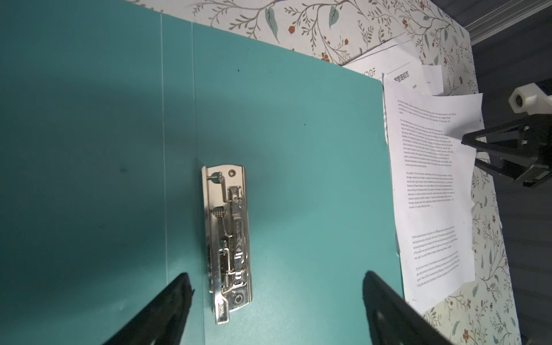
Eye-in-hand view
Which edge of the image, left or right, should be trimmed inward to remove the teal folder near (139, 96) while keeping the metal clip near (225, 200)? left
If you cut the photo vertically between the teal folder near (139, 96) and the metal clip near (225, 200), would the metal clip near (225, 200) be on the left-hand piece? no
Treating the image as a 2D array with row 0 at the bottom, is the teal folder near (139, 96) in a higher-numbered row than the metal clip near (225, 200)? yes
